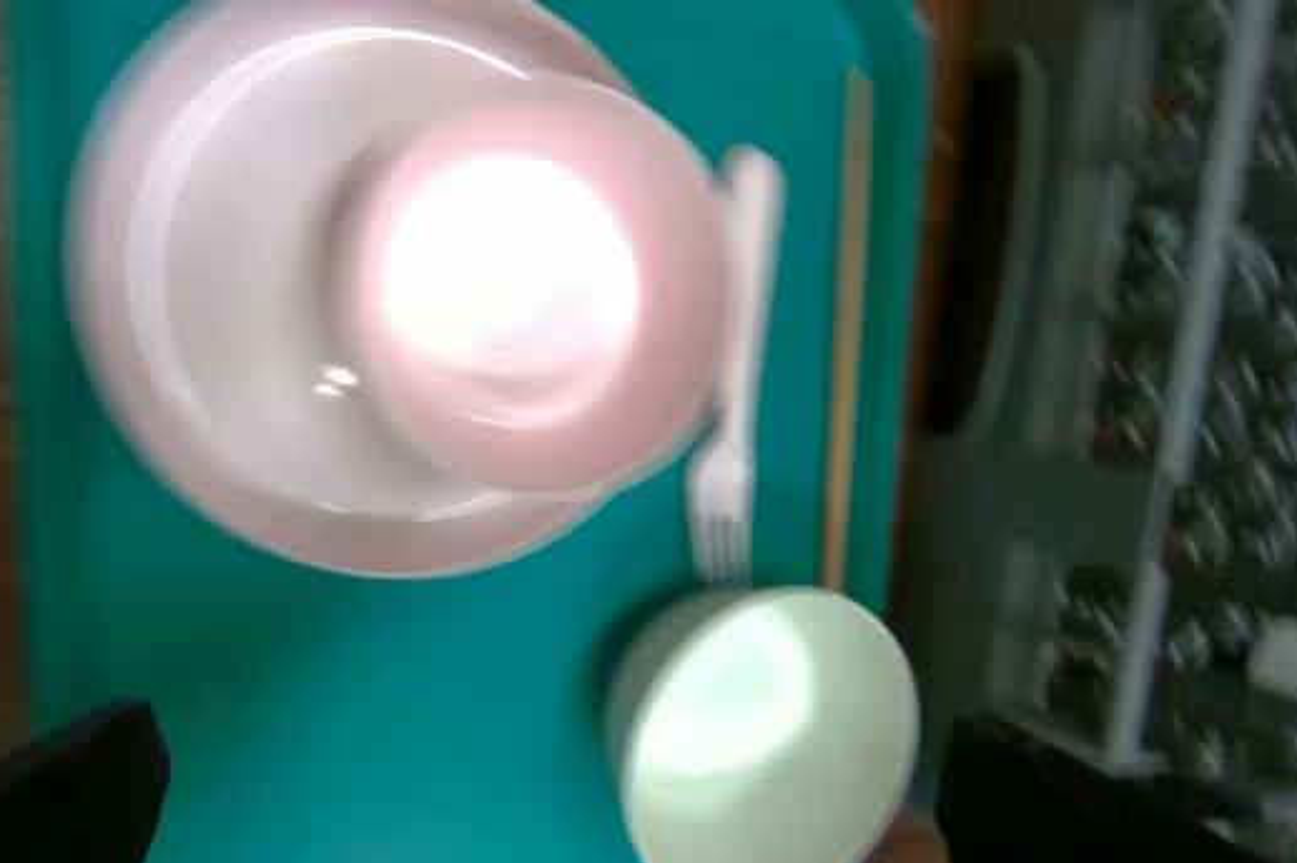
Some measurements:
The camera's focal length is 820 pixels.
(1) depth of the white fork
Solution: 309 millimetres
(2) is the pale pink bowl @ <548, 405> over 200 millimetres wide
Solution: no
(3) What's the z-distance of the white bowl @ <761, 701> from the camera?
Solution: 330 millimetres
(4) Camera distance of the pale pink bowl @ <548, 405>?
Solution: 284 millimetres
